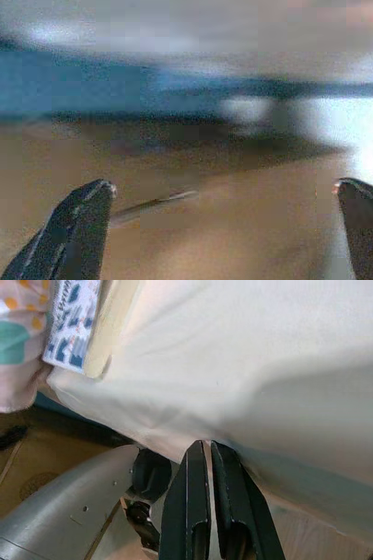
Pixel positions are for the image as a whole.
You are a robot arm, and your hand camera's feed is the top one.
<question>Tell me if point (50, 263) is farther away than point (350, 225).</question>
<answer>No</answer>
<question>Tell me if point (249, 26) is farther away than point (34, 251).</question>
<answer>Yes</answer>
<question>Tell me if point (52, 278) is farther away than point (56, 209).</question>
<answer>No</answer>
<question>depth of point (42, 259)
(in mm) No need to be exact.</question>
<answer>74 millimetres</answer>
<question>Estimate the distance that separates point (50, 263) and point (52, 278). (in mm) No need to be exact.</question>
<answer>3 millimetres</answer>
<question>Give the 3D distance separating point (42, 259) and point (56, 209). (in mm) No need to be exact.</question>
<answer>18 millimetres</answer>
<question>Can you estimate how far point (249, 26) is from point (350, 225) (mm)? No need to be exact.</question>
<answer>111 millimetres</answer>
